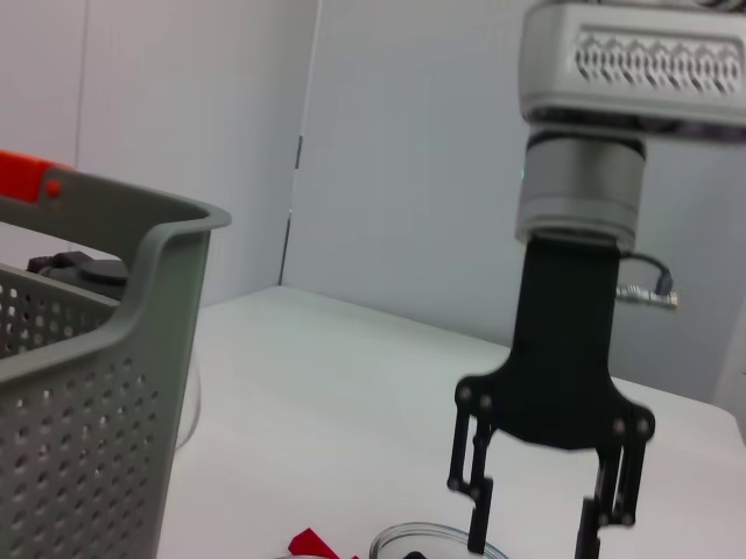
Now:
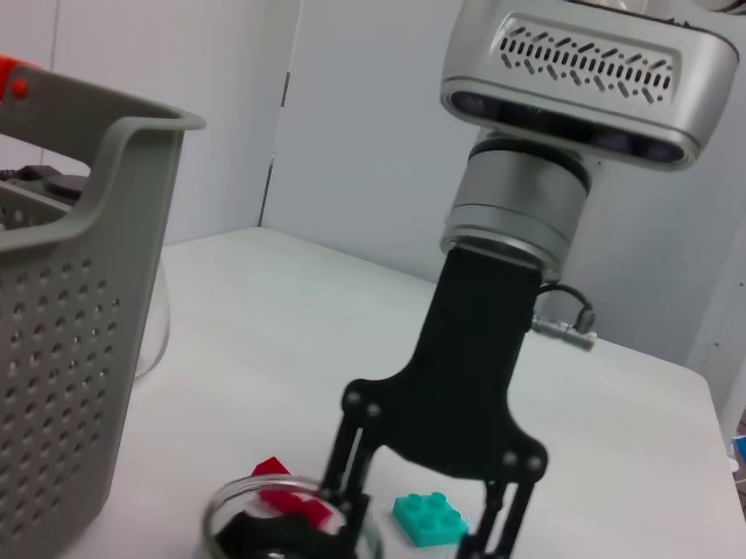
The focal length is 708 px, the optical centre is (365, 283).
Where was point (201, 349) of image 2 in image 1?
[230, 418]
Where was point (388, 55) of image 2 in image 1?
[396, 113]
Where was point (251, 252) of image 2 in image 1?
[273, 312]
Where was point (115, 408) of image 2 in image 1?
[156, 493]
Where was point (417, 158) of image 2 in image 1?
[431, 211]
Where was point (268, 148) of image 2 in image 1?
[285, 209]
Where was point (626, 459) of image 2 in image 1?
[659, 506]
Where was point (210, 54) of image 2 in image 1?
[226, 126]
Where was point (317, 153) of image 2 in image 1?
[333, 210]
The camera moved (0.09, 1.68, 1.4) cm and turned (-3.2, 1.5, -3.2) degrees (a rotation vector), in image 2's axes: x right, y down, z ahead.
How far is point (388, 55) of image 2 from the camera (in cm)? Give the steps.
Same point in image 1: (396, 113)
Lens distortion: small
Corrected for the turn = (396, 113) rotated by (3.2, -1.5, 3.2) degrees = (388, 72)
Disparity in y = 72 − 55 = 17 px
Pixels from centre = 72 − 283 = -211 px
Depth = (focal length × move down − pixels from centre × move ahead) ÷ disparity = (708 × 1.68 − (-211) × 1.4) ÷ 17 = (1189.44 − (-295.4)) ÷ 17 = 1484.84 ÷ 17 = 87.3 cm
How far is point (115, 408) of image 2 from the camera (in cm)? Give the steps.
Same point in image 1: (156, 493)
Lens distortion: small
Corrected for the turn = (156, 493) rotated by (3.2, -1.5, 3.2) degrees = (129, 440)
Disparity in y = 440 − 408 = 32 px
Pixels from centre = 440 − 283 = 157 px
Depth = (focal length × move down − pixels from centre × move ahead) ÷ disparity = (708 × 1.68 − 157 × 1.4) ÷ 32 = (1189.44 − 219.8) ÷ 32 = 969.64 ÷ 32 = 30.3 cm
